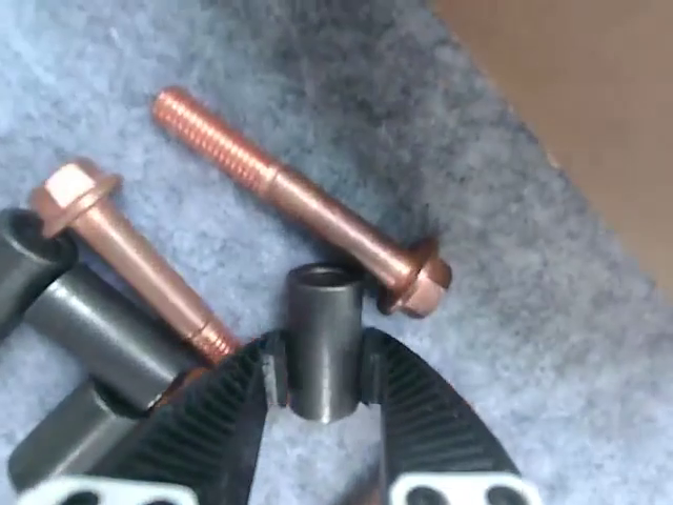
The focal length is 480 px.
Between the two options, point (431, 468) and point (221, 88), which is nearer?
point (431, 468)

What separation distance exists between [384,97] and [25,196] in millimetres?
85

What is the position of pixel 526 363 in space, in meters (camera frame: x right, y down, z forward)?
(0.052, 0.031, 0.127)

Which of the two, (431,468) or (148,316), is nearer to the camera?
(431,468)

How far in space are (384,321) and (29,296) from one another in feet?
0.266

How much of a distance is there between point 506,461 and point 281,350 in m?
0.051

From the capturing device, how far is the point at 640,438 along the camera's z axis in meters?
0.135

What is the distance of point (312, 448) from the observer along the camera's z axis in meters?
0.134

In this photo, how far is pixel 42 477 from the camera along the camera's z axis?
11.1cm

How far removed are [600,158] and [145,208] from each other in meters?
0.097

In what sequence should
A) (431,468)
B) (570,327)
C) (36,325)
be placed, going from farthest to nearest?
(570,327) → (36,325) → (431,468)

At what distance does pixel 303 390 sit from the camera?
0.110 metres

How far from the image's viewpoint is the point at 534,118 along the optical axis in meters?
0.100

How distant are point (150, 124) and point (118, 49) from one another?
0.054 feet

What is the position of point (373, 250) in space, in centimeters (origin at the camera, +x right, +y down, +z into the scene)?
(1.0, 0.1, 10.6)

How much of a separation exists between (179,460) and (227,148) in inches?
2.41

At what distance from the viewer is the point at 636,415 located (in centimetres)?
13.3

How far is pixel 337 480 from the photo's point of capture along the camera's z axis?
0.449ft

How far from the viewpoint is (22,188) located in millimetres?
110

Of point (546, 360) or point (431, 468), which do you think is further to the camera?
point (546, 360)

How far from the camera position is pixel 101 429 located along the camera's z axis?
0.358 ft

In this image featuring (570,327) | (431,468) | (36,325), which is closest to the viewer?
(431,468)

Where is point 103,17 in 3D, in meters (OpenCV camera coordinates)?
(-0.048, -0.049, 0.101)
